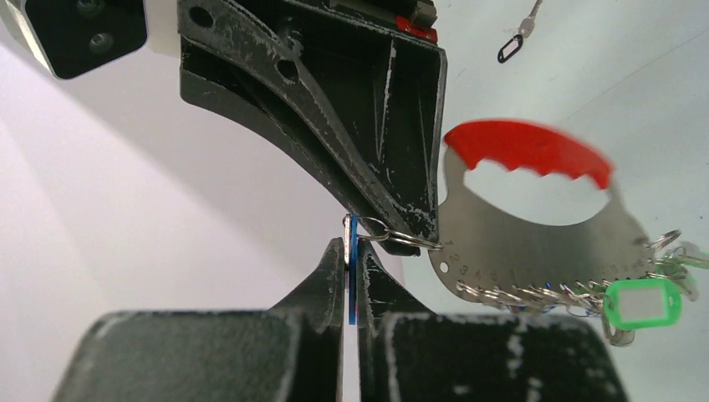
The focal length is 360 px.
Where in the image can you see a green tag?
[642, 304]

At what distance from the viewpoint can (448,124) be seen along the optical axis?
0.637 meters

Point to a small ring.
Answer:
(393,235)

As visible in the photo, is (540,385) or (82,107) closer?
(540,385)

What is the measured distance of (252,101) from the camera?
15.2cm

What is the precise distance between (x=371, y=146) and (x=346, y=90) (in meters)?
0.025

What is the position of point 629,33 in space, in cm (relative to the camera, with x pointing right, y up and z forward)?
(26.9, 16.6, 35.2)

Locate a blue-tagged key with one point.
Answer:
(351, 289)

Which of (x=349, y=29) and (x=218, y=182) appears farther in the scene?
(x=218, y=182)

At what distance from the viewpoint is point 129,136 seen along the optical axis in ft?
2.288

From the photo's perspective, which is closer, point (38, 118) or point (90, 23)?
point (90, 23)

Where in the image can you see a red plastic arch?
[527, 145]

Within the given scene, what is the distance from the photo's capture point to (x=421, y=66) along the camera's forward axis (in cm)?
15.1

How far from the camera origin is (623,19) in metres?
0.358

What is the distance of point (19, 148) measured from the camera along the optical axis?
24.74 inches

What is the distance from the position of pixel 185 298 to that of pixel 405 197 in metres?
0.626

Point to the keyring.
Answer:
(535, 243)

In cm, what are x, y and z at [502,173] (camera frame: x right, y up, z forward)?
(20.7, 3.9, 51.3)

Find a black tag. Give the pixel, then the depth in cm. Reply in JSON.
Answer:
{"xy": [511, 49], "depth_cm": 50.0}

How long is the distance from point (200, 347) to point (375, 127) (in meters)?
0.117

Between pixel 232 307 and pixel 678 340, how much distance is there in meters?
0.622

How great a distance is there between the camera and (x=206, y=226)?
2.270ft

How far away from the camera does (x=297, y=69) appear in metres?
0.126
